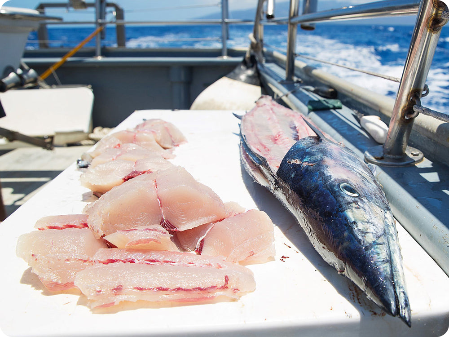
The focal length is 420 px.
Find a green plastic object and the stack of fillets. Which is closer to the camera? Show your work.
Green plastic object: at (323, 104), depth ≈ 102.8 cm
Stack of fillets: at (147, 229), depth ≈ 50.3 cm
Compare the depths: 50.3 < 102.8
Answer: stack of fillets
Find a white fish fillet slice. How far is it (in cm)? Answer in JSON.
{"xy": [161, 277], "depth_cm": 45.8}
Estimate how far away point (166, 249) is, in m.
0.500
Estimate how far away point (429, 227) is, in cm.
51.7
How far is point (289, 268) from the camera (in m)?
0.508
